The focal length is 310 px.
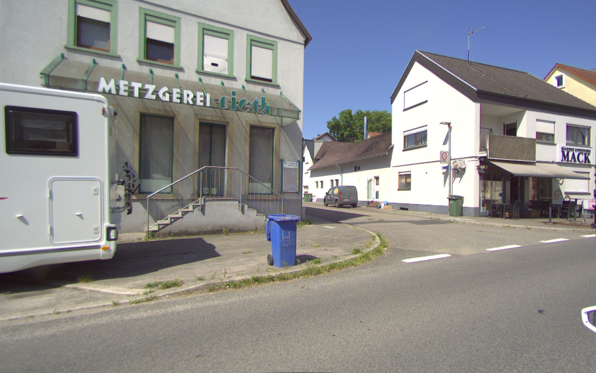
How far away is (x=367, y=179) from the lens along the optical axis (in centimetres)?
2647

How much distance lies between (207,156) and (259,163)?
6.14 ft

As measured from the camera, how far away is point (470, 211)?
16.4 metres

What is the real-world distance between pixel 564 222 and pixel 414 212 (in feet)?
21.5

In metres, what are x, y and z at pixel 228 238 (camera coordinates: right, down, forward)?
(-1.95, 1.28, 8.25)

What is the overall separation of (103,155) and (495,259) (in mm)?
7793

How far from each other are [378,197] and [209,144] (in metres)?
17.0

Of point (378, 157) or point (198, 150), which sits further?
point (378, 157)

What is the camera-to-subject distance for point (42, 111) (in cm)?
421

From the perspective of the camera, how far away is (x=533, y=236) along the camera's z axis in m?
9.90

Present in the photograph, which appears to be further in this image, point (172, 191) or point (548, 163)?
point (548, 163)

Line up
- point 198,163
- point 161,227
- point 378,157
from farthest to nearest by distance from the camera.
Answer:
point 378,157
point 198,163
point 161,227

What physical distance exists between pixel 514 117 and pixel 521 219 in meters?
6.95

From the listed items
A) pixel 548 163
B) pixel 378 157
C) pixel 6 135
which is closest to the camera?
pixel 6 135

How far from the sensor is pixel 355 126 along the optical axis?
55.0 meters

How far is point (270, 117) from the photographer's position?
36.6 ft

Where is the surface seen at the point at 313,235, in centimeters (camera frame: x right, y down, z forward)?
(38, 128, 874)

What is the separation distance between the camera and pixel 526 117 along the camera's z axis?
17715 millimetres

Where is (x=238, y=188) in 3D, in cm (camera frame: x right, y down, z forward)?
(-213, -1, 1056)

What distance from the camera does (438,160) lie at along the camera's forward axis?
1875 cm

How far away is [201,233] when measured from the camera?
8771 millimetres

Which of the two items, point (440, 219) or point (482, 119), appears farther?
point (482, 119)

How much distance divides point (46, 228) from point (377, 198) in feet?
74.5
